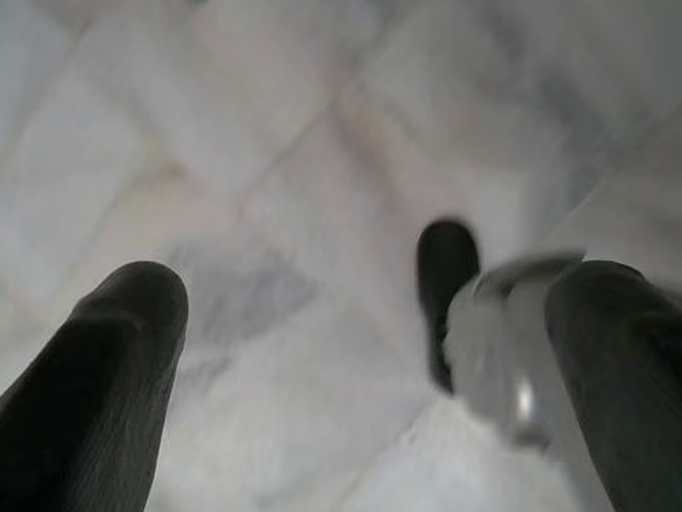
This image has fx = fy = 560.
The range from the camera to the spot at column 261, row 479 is 63 cm.
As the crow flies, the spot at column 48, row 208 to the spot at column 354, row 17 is 41 cm.
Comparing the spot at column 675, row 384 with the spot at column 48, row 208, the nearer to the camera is the spot at column 675, row 384.
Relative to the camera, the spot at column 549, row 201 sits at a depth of 60 cm.
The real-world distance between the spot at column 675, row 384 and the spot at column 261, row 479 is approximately 63 cm.
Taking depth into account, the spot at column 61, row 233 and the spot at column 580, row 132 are 59 cm apart.
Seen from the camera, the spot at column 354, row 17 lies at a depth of 60 cm.
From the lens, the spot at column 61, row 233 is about 63 cm away.
